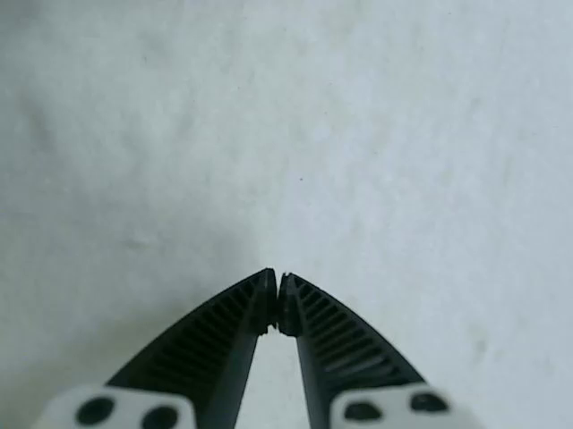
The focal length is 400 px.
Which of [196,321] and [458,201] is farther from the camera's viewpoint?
[458,201]

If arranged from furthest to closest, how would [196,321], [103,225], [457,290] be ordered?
[457,290], [103,225], [196,321]

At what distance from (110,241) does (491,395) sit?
197mm

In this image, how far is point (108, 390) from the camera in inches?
3.02

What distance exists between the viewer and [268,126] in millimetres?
164

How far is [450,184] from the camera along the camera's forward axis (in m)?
0.200

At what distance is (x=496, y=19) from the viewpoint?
210mm

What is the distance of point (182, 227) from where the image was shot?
0.503ft

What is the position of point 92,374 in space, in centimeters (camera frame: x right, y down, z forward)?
(-7.0, 5.5, 14.0)

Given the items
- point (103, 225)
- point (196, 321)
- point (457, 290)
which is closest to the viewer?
point (196, 321)

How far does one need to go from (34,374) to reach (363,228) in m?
0.135

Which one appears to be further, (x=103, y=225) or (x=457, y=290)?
(x=457, y=290)

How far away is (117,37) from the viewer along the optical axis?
0.470 ft

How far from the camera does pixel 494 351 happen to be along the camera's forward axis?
0.211 meters

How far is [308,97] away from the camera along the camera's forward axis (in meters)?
0.170

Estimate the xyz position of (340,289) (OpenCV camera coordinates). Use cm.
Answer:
(2.0, 3.3, 17.7)

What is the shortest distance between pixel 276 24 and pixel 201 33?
1.26 inches

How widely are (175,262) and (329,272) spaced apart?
0.065m

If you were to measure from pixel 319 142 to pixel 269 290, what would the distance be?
0.246ft

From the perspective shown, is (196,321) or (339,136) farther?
(339,136)

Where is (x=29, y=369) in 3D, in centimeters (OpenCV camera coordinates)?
(-8.7, 5.1, 13.2)

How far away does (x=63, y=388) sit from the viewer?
13.6cm

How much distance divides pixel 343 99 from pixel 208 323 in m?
0.116
